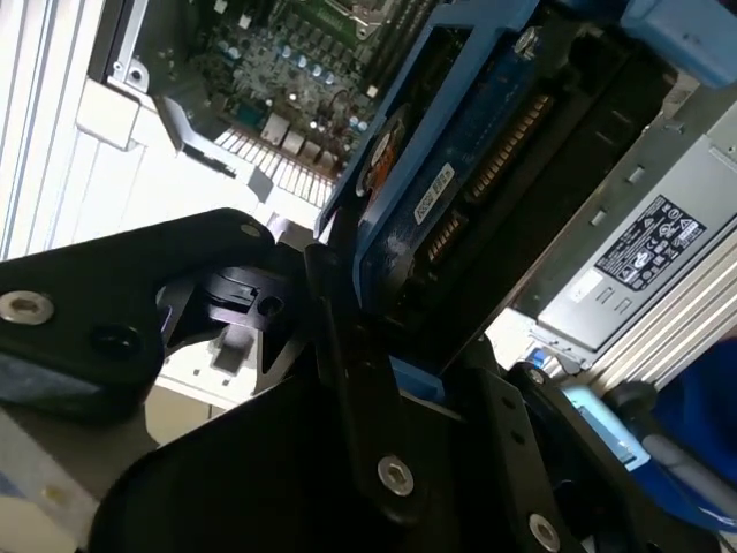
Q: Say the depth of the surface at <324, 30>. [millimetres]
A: Roughly 384 millimeters from the viewpoint.
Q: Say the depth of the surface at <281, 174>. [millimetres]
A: Roughly 339 millimeters from the viewpoint.
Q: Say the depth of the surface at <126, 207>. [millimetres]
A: Roughly 476 millimeters from the viewpoint.
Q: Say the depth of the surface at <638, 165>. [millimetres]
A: Roughly 329 millimeters from the viewpoint.
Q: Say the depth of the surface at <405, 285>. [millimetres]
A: Roughly 107 millimeters from the viewpoint.
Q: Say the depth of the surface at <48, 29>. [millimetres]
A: Roughly 393 millimeters from the viewpoint.
